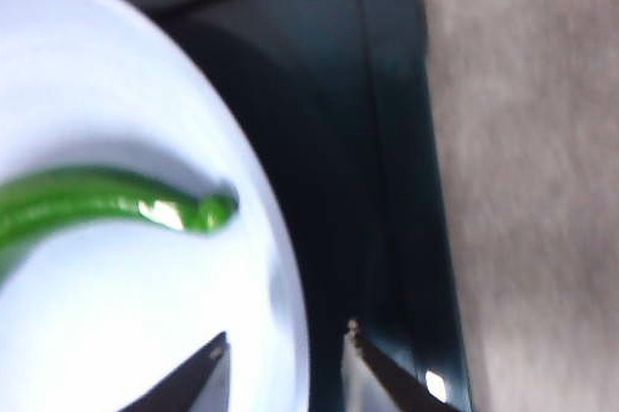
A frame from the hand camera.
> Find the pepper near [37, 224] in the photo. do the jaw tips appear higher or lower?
lower
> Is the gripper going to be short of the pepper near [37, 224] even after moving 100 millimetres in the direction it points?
no
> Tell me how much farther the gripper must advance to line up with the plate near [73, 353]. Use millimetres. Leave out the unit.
58
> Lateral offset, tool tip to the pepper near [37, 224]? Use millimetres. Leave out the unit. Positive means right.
-73
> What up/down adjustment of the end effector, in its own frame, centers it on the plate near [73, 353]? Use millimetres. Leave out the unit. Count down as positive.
32
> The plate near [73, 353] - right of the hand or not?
no
